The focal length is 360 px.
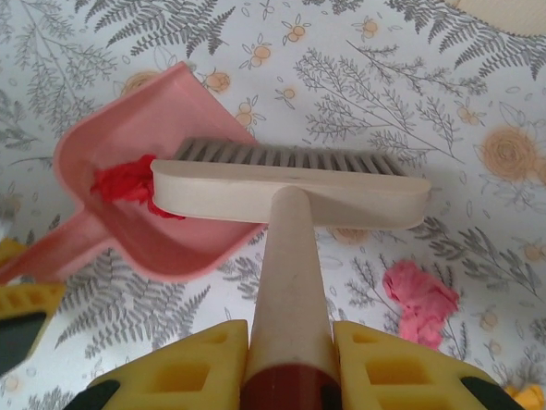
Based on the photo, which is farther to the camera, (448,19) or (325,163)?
(448,19)

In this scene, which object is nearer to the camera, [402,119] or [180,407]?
[180,407]

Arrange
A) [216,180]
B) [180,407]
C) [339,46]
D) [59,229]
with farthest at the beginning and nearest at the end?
[339,46] > [59,229] > [216,180] > [180,407]

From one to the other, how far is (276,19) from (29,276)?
0.260 meters

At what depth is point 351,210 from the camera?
19.0cm

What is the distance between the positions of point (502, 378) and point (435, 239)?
0.344 ft

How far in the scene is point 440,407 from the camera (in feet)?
0.198

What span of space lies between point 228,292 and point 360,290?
0.094m

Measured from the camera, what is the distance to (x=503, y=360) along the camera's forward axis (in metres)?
0.247

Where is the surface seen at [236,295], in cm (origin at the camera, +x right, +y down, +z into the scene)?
(-2.6, 6.4, 25.7)

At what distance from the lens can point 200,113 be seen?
0.935 feet

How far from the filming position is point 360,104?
0.940 ft

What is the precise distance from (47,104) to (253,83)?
0.537ft

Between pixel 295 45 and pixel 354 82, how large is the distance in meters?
0.058

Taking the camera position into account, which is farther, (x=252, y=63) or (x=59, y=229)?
(x=252, y=63)

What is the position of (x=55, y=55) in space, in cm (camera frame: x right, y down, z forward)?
(-17.7, -12.2, 29.6)

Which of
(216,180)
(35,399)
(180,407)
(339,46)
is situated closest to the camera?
(180,407)

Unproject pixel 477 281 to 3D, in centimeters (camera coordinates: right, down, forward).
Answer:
(15.0, 5.6, 25.8)

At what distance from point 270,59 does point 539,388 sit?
299 mm

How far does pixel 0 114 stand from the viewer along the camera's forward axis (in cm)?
28.5

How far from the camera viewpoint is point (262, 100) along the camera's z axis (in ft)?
0.942

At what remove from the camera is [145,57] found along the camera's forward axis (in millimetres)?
295

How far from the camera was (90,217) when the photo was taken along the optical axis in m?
0.221
